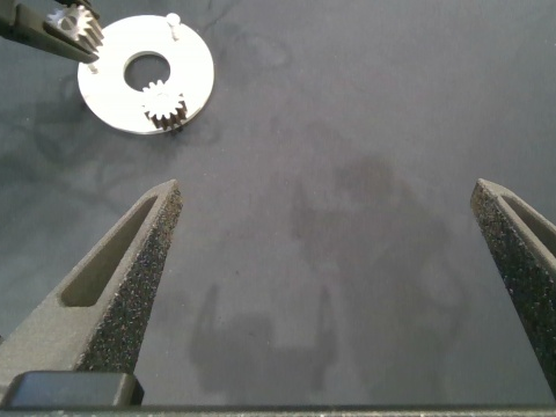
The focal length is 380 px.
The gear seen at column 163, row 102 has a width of 38 mm.
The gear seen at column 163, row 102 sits 360 mm from the camera.
